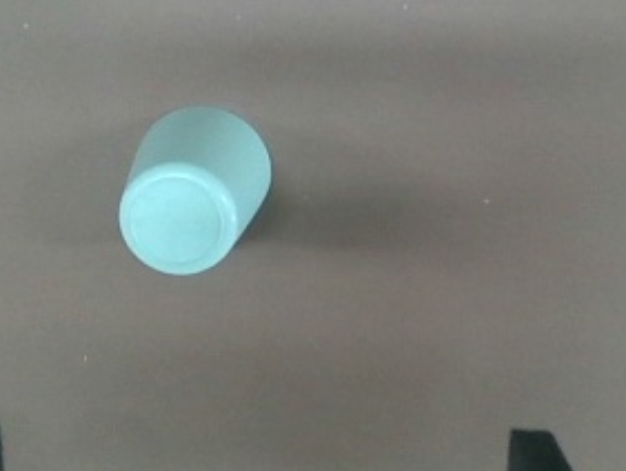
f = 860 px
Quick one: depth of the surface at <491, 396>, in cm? 52.9
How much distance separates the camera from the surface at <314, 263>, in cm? 50.1
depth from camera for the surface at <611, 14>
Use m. 0.444
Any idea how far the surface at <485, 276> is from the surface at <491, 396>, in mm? 78
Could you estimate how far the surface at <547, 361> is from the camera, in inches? 20.4
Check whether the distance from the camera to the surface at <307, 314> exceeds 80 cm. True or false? false
